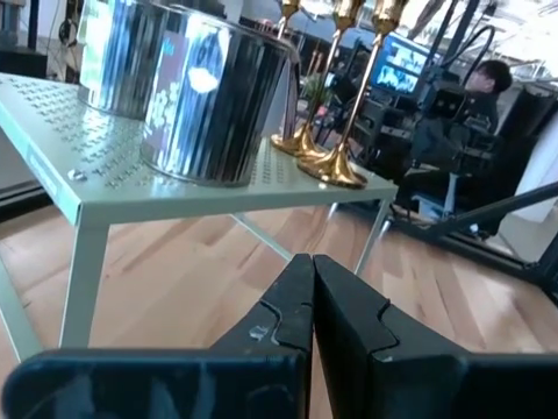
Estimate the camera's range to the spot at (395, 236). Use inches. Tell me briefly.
Maybe 25.2 in.

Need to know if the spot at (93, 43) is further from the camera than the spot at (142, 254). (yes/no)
no

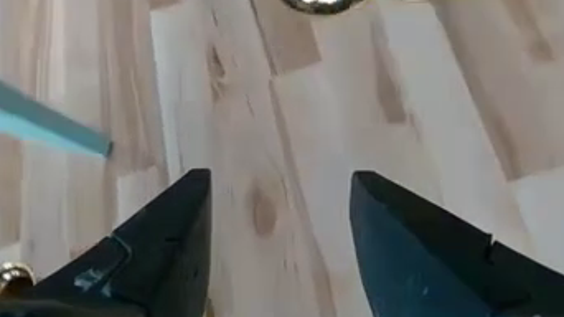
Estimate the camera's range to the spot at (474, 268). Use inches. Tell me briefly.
Maybe 2.8 in.

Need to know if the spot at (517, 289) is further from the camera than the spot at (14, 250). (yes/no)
no

